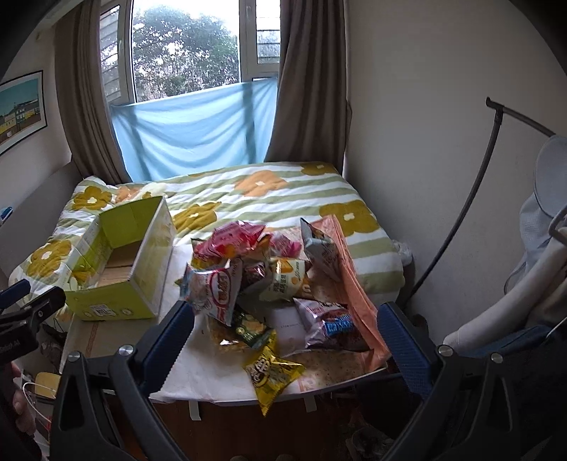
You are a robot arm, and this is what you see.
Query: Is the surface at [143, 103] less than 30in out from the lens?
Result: No.
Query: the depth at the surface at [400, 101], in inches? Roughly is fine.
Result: 29in.
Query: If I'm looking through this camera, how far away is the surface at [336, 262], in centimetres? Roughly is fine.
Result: 45cm.
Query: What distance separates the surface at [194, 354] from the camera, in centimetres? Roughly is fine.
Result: 33cm.
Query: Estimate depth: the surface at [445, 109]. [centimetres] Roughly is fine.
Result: 50cm.
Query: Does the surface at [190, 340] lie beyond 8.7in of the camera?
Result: Yes.
